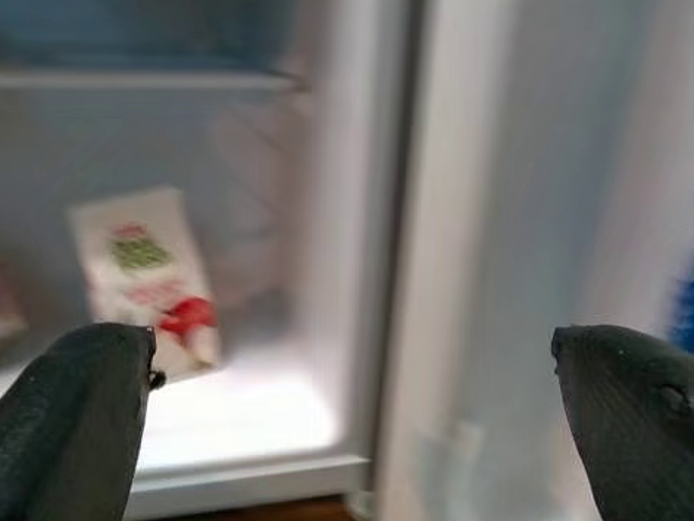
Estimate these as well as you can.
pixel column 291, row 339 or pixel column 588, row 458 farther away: pixel column 291, row 339
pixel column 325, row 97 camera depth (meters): 0.323
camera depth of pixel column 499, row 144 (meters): 0.182
